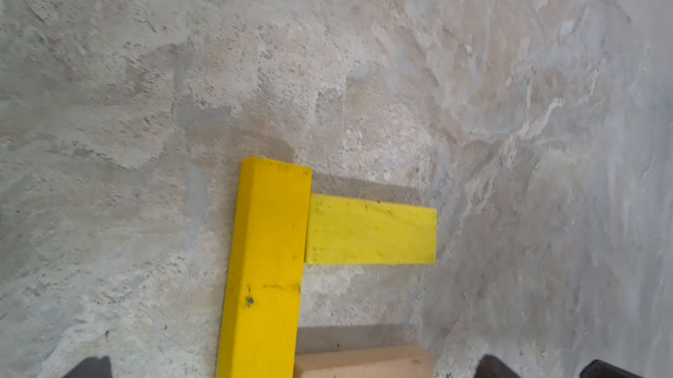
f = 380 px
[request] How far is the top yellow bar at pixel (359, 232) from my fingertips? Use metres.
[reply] Around 0.09 meters
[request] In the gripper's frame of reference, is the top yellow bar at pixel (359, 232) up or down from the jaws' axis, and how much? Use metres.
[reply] 0.02 meters down
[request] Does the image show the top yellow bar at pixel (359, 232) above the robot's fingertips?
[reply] Yes
